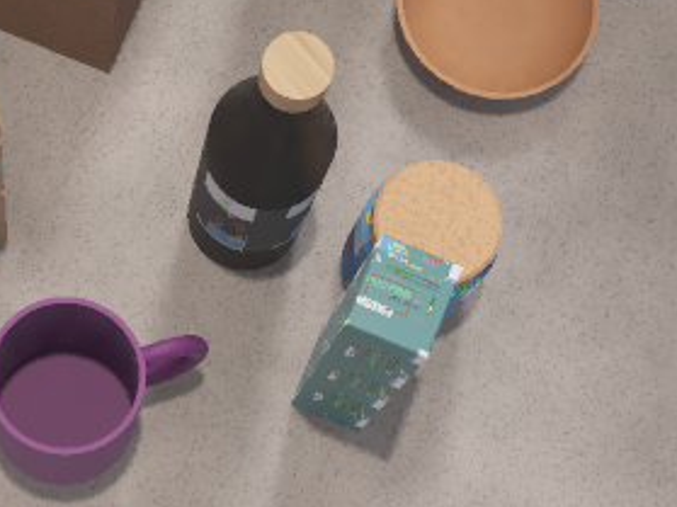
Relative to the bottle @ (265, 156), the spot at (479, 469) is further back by 14.7 cm.
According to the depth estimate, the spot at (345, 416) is 100.7 cm from the camera.
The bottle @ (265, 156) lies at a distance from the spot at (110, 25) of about 15.2 cm.
